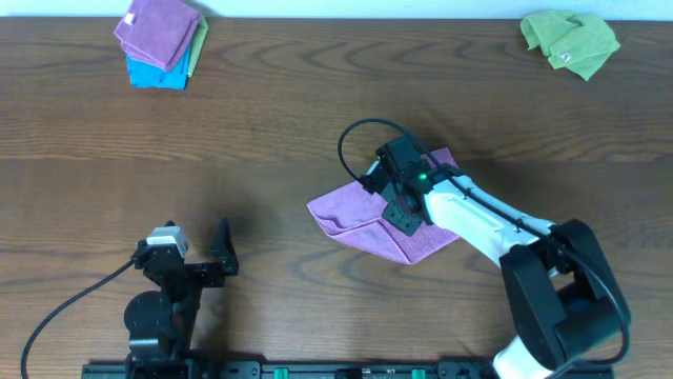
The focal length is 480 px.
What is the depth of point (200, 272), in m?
0.679
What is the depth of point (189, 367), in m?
0.622
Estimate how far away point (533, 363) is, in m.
0.558
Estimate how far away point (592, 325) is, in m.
0.456
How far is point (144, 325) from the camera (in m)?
0.570
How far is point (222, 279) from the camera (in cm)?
71.8
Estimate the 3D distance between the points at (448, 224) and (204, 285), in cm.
37.3
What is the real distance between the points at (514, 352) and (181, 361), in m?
0.424
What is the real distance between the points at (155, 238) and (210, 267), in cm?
11.2
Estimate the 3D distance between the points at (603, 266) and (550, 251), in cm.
4.8
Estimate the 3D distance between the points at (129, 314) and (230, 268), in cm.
16.9
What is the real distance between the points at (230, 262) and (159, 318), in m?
0.150
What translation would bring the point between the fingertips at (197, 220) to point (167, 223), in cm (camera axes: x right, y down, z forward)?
-4.6, 0.5, -0.2
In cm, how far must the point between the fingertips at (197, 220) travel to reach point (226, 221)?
5.0
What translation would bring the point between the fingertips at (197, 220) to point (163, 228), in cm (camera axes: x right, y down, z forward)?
-4.8, 1.2, -1.5
